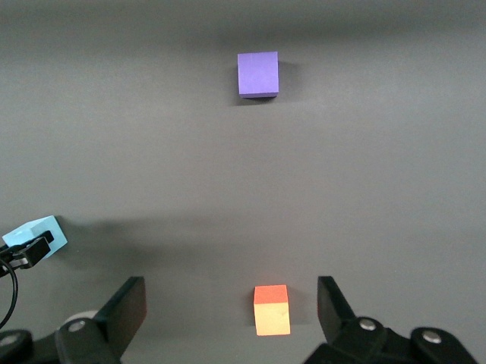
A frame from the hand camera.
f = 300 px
[request] Work out how long the orange block at pixel (x=270, y=302) is.
[reply] 8.2 centimeters
[request] Across, is the purple block at pixel (x=257, y=67) bigger than 10 centimeters? (yes/no)
[reply] no
[request] What's the 3D distance the orange block at pixel (x=270, y=302) to the purple block at pixel (x=257, y=67)?
[reply] 38.8 centimeters
[request] Please work out how wide the orange block at pixel (x=270, y=302) is.
[reply] 5.7 centimeters
